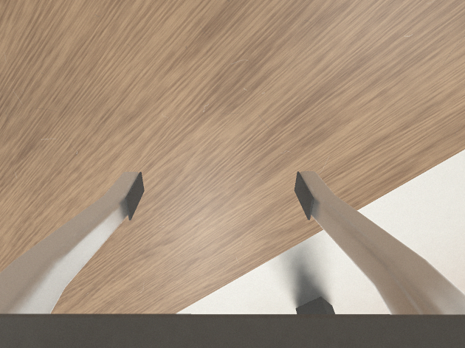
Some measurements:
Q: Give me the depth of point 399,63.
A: 0.257 m
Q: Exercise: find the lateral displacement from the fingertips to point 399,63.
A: Right 0.176 m
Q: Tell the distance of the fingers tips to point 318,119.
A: 0.199 m
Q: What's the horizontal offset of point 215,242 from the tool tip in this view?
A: Left 0.004 m
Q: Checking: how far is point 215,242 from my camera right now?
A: 0.390 m
